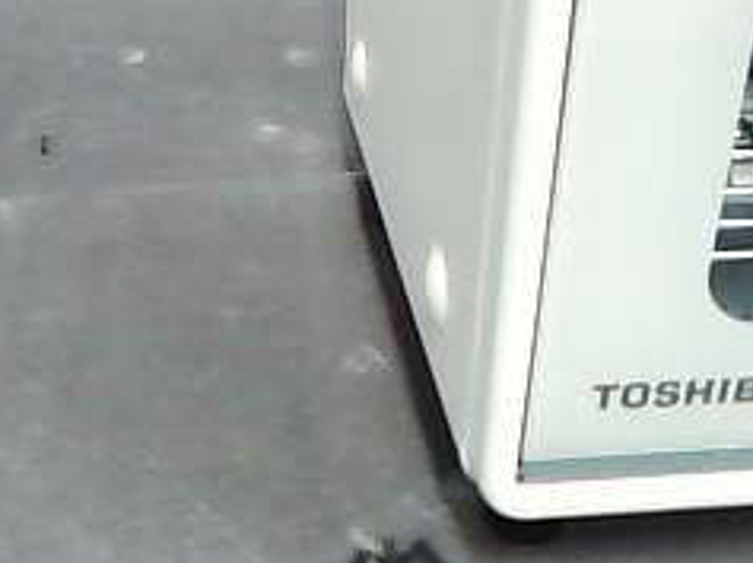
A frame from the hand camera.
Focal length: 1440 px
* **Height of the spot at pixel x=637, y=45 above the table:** 0.124m
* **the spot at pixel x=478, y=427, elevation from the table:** 0.042m
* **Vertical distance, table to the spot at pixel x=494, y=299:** 0.071m
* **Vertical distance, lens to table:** 0.212m
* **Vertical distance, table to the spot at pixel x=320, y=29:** 0.000m
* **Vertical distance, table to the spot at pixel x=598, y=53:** 0.122m
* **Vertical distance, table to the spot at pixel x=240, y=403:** 0.000m
